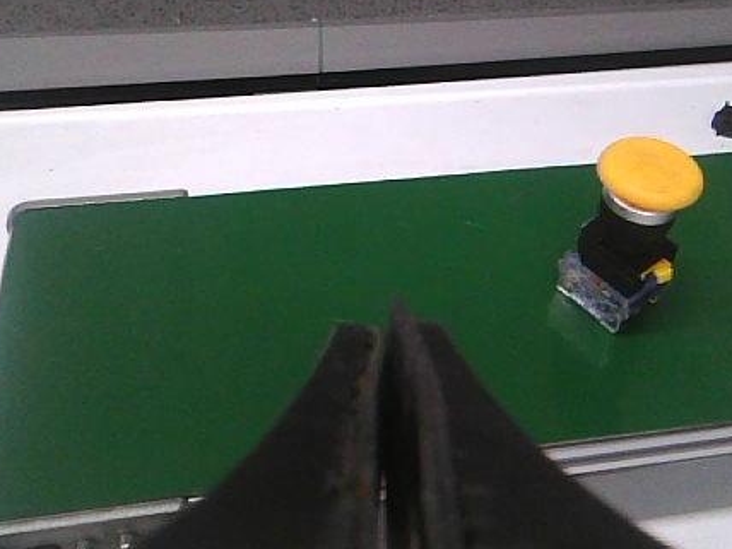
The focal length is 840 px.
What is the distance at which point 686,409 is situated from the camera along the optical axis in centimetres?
32.2

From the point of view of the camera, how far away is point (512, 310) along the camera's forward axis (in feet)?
1.160

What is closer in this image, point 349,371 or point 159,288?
point 349,371

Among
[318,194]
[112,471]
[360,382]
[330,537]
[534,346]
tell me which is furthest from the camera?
[318,194]

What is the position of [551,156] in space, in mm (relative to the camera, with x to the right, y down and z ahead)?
(118, -75, 525)

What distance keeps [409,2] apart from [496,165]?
119 millimetres

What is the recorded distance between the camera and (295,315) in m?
0.350

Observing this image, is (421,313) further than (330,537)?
Yes

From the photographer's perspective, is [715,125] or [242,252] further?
[715,125]

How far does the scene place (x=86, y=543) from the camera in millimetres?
292

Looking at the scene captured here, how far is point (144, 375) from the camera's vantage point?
32.8cm

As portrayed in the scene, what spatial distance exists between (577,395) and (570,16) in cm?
32.8

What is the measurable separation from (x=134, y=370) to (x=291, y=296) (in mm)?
69

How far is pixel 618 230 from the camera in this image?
12.41 inches

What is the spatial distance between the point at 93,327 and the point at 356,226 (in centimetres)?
12.0

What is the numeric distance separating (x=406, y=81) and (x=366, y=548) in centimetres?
53.8

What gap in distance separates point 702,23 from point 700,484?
36.0cm

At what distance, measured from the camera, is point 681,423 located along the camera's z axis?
31.9cm

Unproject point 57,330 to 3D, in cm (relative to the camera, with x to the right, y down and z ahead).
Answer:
(-12.2, 2.2, 34.1)

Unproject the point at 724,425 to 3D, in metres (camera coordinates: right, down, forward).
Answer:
(0.134, 0.056, 0.319)

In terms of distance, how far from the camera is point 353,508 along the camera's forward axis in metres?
0.074

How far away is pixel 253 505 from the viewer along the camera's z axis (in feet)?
0.240

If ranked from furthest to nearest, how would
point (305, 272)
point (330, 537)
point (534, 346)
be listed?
point (305, 272), point (534, 346), point (330, 537)
